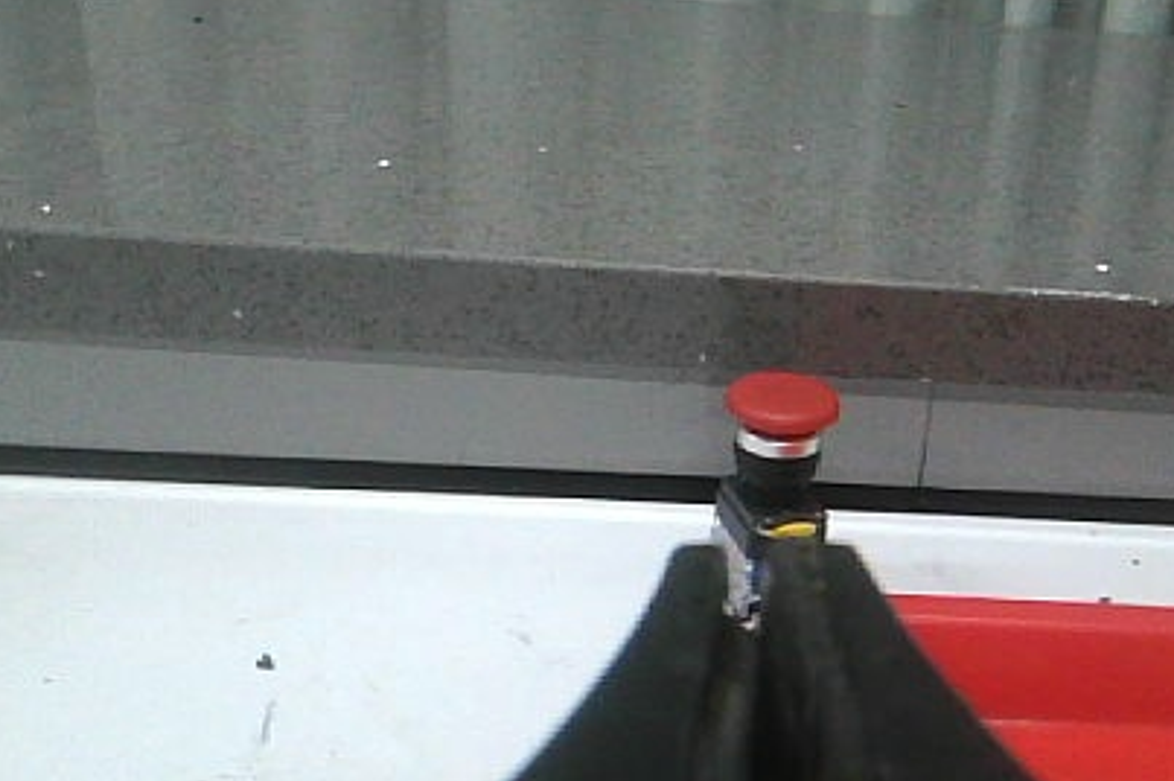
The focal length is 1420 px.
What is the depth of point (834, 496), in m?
0.566
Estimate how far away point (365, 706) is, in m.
0.419
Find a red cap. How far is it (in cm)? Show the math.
Location: (773, 400)
Endpoints: (726, 405), (837, 405)
Apparent size = 837 − 726 = 111 px
True size ≈ 3.6 cm
Depth = focal length × true size ÷ apparent size = 1420 × 3.6 ÷ 111 = 46.1 cm
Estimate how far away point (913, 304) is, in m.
0.523
